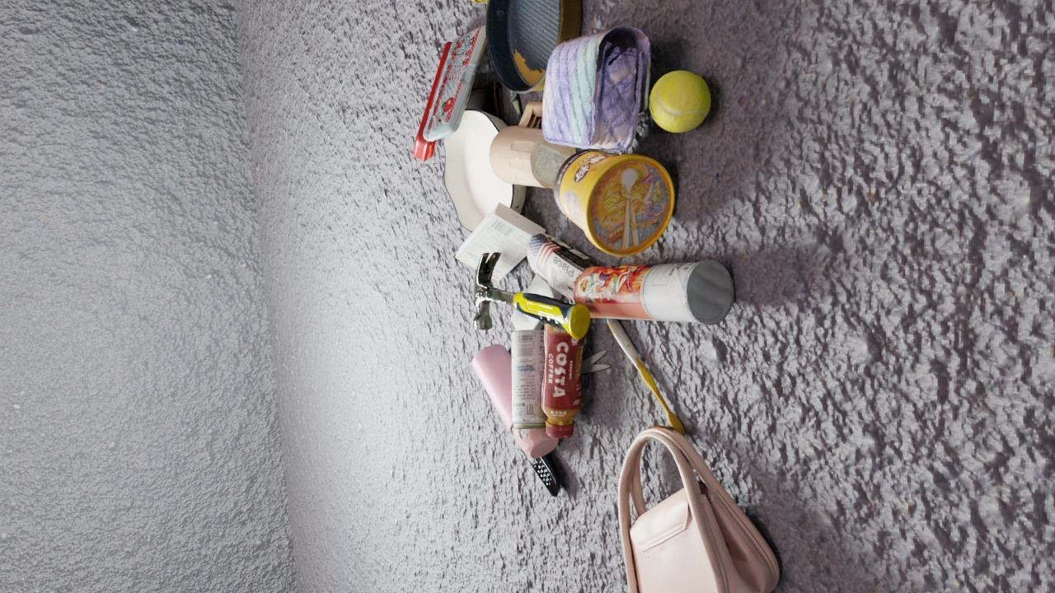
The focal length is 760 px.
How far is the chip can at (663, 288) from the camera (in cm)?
90.2
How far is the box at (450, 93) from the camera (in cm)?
121.1
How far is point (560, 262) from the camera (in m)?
1.04
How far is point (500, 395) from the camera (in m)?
1.18
